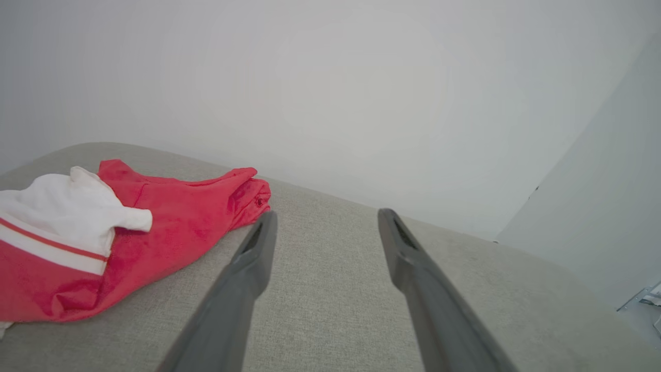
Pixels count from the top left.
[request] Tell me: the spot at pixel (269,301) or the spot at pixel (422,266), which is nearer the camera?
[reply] spot at pixel (422,266)
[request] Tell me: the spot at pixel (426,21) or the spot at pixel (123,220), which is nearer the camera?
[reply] spot at pixel (123,220)
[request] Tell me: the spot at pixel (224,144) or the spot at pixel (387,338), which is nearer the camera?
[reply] spot at pixel (387,338)
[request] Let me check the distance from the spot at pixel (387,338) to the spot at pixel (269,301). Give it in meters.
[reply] 0.122
